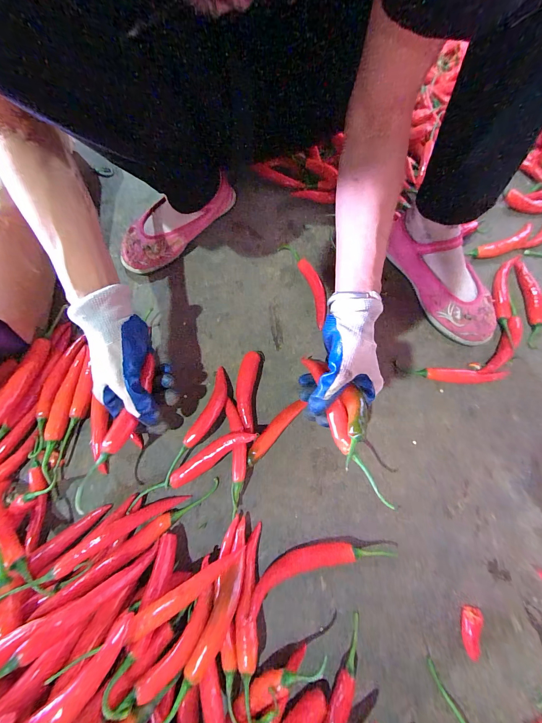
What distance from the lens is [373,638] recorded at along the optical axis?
286 mm

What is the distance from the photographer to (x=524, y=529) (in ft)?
1.062

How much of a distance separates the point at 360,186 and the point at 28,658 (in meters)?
0.515

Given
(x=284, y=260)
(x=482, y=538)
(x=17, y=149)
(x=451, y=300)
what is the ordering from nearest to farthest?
(x=17, y=149), (x=482, y=538), (x=451, y=300), (x=284, y=260)

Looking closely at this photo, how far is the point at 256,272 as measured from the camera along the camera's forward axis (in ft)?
1.498

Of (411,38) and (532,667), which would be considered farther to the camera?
(532,667)

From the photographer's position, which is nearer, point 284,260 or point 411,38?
point 411,38

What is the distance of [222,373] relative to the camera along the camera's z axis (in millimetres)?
386

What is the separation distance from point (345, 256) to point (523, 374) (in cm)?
31.4

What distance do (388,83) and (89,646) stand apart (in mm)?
564

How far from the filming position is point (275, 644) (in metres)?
0.281

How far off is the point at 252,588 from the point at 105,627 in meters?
0.139

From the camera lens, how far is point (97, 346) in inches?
11.18

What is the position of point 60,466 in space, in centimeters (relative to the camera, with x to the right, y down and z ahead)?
(-25.9, 12.9, 34.0)

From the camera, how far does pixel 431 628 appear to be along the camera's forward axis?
28.9cm

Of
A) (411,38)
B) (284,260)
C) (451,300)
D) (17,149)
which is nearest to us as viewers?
(411,38)

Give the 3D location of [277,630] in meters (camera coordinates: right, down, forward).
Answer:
(0.007, 0.277, 0.286)

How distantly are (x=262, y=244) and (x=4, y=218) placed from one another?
0.337 m

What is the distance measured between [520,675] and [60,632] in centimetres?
43.6

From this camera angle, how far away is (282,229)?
1.595 feet

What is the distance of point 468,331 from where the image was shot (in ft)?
1.264

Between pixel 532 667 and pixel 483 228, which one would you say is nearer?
pixel 532 667

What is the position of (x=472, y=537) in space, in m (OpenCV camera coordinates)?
(0.234, 0.204, 0.322)
